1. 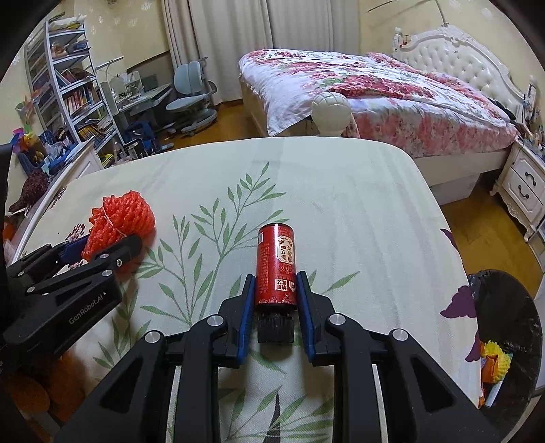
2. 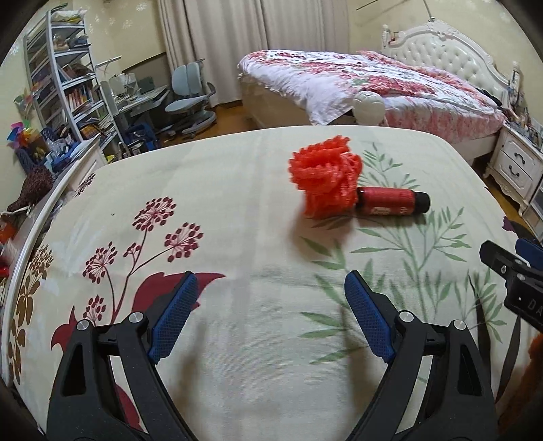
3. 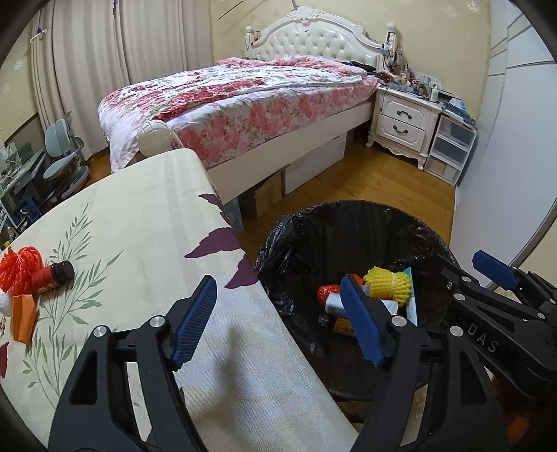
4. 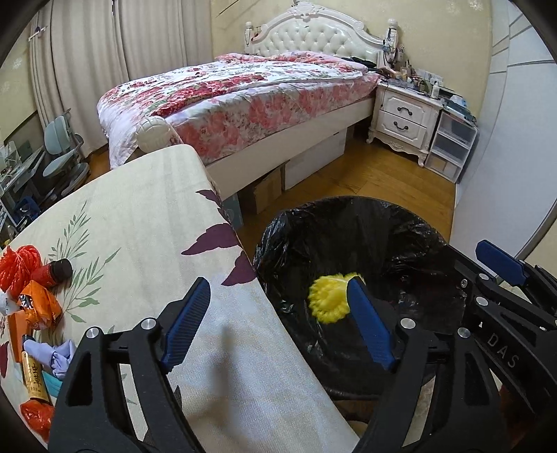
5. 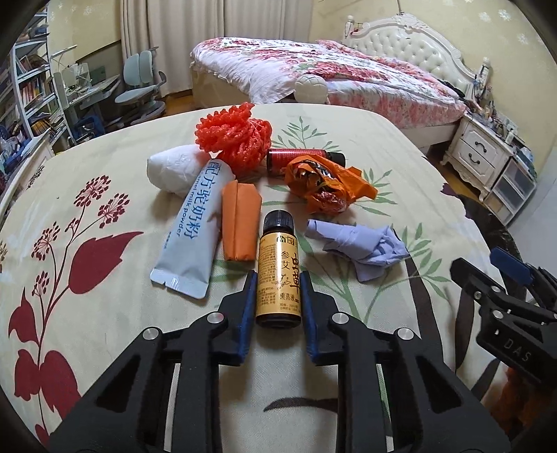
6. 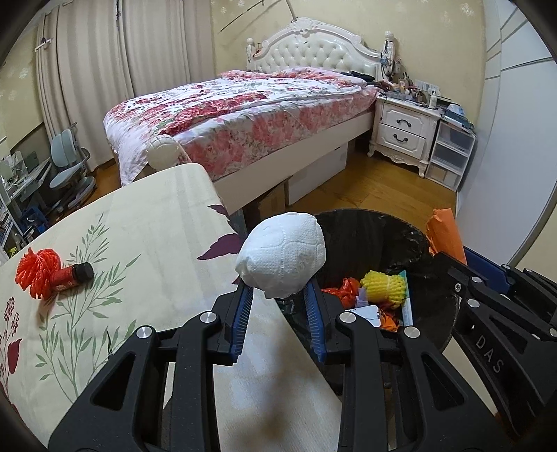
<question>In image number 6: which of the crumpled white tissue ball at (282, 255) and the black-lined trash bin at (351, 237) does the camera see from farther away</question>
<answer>the black-lined trash bin</answer>
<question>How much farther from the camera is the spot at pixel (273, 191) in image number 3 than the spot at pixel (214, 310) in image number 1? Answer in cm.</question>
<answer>94.6 centimetres</answer>
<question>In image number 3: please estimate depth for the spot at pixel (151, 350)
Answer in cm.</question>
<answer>5.3 centimetres</answer>
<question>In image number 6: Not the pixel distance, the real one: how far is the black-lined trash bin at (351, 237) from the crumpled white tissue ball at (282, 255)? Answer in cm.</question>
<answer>26.6 centimetres</answer>
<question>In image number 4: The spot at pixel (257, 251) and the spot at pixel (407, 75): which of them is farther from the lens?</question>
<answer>the spot at pixel (407, 75)</answer>
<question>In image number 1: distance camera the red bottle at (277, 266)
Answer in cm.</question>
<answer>10.8 centimetres</answer>
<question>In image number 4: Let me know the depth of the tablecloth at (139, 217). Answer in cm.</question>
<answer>18.9 centimetres</answer>
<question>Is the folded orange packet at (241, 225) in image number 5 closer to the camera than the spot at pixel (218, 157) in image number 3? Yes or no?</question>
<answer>yes</answer>
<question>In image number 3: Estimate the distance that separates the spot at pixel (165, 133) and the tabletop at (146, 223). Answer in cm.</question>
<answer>36.4 centimetres</answer>
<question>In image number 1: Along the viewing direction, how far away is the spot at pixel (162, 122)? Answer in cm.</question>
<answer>218.2 centimetres</answer>
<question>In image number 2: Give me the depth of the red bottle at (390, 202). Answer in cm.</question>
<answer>15.1 centimetres</answer>
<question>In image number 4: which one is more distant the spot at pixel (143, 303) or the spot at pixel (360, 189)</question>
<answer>the spot at pixel (360, 189)</answer>
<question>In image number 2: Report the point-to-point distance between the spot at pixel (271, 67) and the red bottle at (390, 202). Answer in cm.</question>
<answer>116.1 centimetres</answer>
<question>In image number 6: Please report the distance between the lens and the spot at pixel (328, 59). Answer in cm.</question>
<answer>166.4 centimetres</answer>
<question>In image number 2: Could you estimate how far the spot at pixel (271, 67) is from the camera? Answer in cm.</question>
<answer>95.1 centimetres</answer>
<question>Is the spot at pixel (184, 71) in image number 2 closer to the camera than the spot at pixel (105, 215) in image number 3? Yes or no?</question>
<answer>no</answer>
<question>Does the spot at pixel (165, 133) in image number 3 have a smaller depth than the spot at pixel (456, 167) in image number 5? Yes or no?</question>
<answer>yes</answer>
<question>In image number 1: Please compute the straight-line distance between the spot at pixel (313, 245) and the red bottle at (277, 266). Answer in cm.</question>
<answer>4.8 centimetres</answer>
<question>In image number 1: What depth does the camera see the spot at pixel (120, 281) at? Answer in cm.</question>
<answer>13.9 centimetres</answer>
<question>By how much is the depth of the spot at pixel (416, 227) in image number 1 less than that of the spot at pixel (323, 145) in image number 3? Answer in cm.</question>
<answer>106.2 centimetres</answer>
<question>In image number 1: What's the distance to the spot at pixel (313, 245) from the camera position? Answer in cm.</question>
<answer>14.7 centimetres</answer>
